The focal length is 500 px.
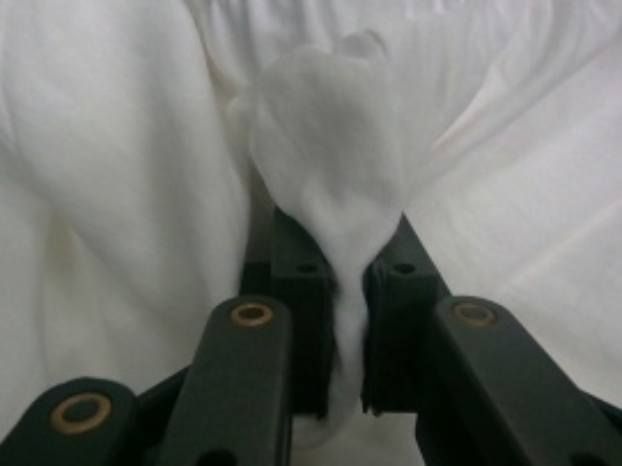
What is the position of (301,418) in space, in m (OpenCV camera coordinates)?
(-0.002, 0.032, 0.086)

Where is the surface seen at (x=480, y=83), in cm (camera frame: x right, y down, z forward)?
(4.4, -3.9, 13.1)

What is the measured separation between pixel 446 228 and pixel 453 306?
6.0cm

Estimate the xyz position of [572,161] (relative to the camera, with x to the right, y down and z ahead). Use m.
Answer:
(0.075, -0.021, 0.147)

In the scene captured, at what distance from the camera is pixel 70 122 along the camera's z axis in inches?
4.15

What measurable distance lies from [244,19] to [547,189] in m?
0.093

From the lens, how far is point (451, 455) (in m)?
0.071

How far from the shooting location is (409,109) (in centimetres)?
11.6

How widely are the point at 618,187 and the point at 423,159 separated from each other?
0.064 meters

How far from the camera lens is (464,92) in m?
0.127

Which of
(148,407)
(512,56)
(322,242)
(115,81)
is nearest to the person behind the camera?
(148,407)

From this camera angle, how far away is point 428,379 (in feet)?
0.253

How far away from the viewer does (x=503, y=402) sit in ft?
0.187

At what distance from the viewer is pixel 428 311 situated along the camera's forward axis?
0.079m

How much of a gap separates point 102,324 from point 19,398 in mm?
22

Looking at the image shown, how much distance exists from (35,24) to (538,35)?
0.433 ft

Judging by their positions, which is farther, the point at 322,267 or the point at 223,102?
the point at 223,102

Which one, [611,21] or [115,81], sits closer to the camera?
[115,81]

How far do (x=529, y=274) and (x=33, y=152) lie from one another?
12.2 centimetres

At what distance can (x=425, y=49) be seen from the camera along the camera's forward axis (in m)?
0.120

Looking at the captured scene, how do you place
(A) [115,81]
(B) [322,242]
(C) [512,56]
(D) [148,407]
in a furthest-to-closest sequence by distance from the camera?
1. (C) [512,56]
2. (A) [115,81]
3. (B) [322,242]
4. (D) [148,407]

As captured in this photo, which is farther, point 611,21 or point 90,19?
point 611,21

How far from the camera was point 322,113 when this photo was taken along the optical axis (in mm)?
92
